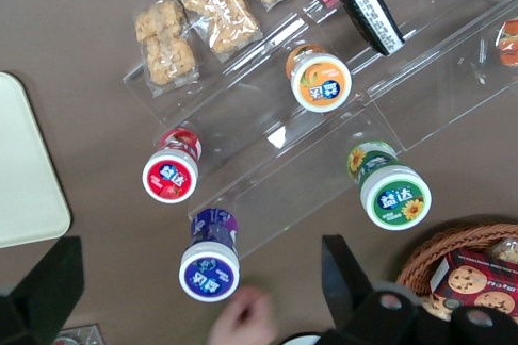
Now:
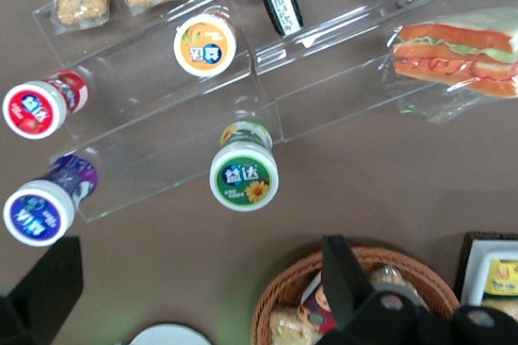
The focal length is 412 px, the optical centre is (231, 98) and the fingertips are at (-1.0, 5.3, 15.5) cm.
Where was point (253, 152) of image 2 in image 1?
[402, 175]
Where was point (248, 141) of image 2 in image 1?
[392, 164]
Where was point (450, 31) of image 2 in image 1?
out of view
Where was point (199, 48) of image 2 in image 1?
[318, 87]
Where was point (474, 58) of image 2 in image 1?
out of view
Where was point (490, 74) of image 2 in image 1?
out of view
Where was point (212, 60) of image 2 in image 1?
[332, 94]
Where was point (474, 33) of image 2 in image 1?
out of view
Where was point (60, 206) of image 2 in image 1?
[229, 262]
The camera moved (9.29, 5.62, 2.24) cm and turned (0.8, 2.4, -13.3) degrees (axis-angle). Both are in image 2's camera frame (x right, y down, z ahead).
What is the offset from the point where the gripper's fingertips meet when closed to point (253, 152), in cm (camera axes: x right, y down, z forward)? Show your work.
Same point in image 1: (402, 175)
Lens distortion: small
Without the rotation = (402, 175) rotated by (-0.8, -2.4, 13.3) degrees = (360, 215)
Parallax in x = 360 - 253 = 107 px
Pixels from centre = 360 - 231 = 129 px
Depth = (focal length * move right - pixels from centre * move ahead) / parallax = (412 * 9.29 - 129 * 2.24) / 107 = (3827.48 - 288.96) / 107 = 3538.52 / 107 = 33.1 cm
Right of the camera = (x - centre x) * depth / focal length = (253 - 231) * 33.1 / 412 = 1.8 cm
Down from the camera = (y - centre y) * depth / focal length = (152 - 98) * 33.1 / 412 = 4.3 cm
Offset = (right, down, depth) - fingertips = (1.8, 4.3, 33.1) - (-1.0, 5.3, 15.5) = (2.8, -1.0, 17.6) cm
Between the fingers? no
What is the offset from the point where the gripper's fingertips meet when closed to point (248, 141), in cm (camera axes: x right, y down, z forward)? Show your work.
Same point in image 1: (392, 164)
Lens distortion: small
Without the rotation = (392, 164) rotated by (-0.8, -2.4, 13.3) degrees = (353, 202)
Parallax in x = 353 - 248 = 105 px
Pixels from centre = 353 - 231 = 122 px
Depth = (focal length * move right - pixels from centre * move ahead) / parallax = (412 * 9.29 - 122 * 2.24) / 105 = (3827.48 - 273.28) / 105 = 3554.2 / 105 = 33.8 cm
Right of the camera = (x - centre x) * depth / focal length = (248 - 231) * 33.8 / 412 = 1.4 cm
Down from the camera = (y - centre y) * depth / focal length = (141 - 98) * 33.8 / 412 = 3.5 cm
Offset = (right, down, depth) - fingertips = (1.4, 3.5, 33.8) - (-1.0, 5.3, 15.5) = (2.4, -1.8, 18.3) cm
Between the fingers? no
